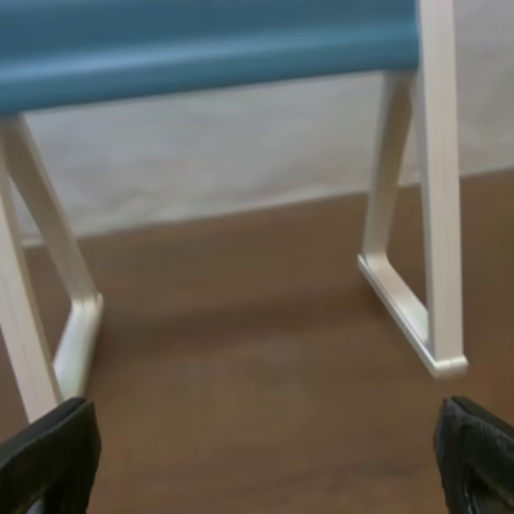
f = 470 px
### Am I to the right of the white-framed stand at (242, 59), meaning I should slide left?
yes

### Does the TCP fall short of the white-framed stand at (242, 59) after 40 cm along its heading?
no

